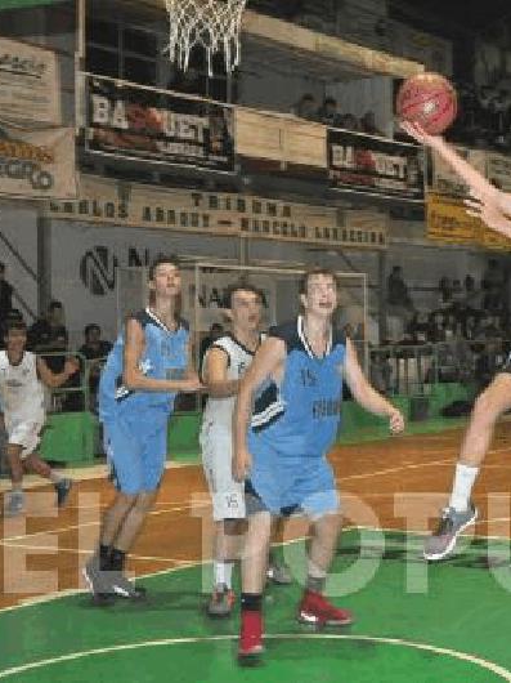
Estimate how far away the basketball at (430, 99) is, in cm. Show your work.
Edge pixels: (428, 72), (428, 134)
Actual size ≈ 30.0 cm
Size in the image = 134 - 72 = 62 px
Focal length ≈ 1160 px
Distance = focal length × actual size / size in the image = 1160 × 30.0 / 62 = 561.3 cm
